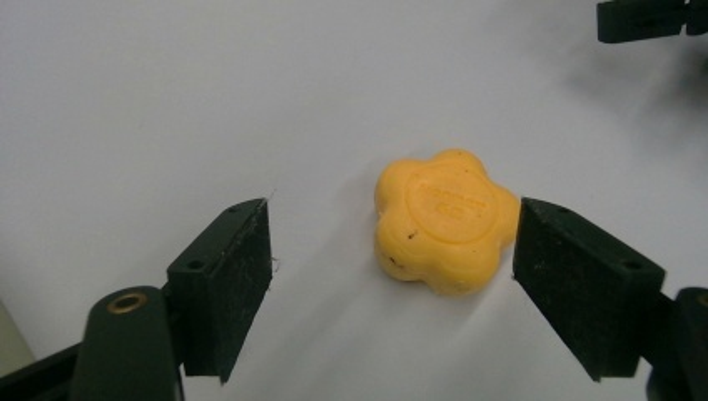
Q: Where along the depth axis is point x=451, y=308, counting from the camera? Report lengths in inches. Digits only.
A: 6.4
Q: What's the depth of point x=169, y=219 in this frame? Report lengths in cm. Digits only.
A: 17.9
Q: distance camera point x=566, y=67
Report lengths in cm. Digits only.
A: 24.4
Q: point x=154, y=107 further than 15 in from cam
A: No.
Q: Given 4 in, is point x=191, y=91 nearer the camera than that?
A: No.
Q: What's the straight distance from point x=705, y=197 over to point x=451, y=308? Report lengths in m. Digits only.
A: 0.159
